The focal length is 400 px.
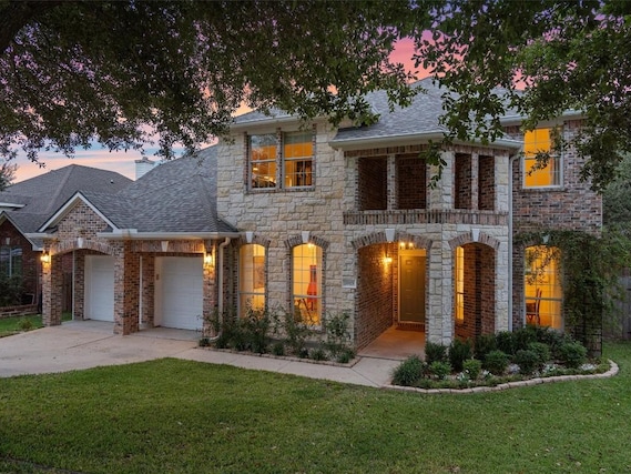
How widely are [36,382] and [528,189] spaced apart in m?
12.1

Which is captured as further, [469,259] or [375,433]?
[469,259]

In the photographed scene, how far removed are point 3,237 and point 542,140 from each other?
21.4 meters

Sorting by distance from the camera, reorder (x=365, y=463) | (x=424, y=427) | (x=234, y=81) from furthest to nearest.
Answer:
(x=234, y=81), (x=424, y=427), (x=365, y=463)

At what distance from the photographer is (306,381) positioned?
7.93m

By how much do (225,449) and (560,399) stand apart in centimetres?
570

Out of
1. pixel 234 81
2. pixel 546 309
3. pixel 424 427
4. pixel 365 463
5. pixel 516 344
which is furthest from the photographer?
pixel 546 309

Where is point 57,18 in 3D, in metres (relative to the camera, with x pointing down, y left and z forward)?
(-3.24, 3.83, 6.05)

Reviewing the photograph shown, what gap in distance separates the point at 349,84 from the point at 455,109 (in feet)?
5.99

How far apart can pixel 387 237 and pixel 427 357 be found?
3.01 m

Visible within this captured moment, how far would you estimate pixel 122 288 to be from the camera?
12.0 metres

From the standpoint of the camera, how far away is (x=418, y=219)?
382 inches

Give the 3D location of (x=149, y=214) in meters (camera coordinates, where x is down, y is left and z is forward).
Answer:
(-0.71, 5.32, 13.00)

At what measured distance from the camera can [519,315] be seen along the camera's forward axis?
1070cm

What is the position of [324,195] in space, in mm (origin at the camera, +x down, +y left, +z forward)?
(-1132, -251, 11068)

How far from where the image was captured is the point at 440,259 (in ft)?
30.9

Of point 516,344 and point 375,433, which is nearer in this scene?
point 375,433

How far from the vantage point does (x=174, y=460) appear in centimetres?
482

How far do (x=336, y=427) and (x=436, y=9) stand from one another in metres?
5.42

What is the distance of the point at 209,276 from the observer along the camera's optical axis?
455 inches

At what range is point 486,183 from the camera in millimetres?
10407

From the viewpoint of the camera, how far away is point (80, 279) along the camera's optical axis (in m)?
14.4

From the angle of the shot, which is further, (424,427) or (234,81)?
(234,81)
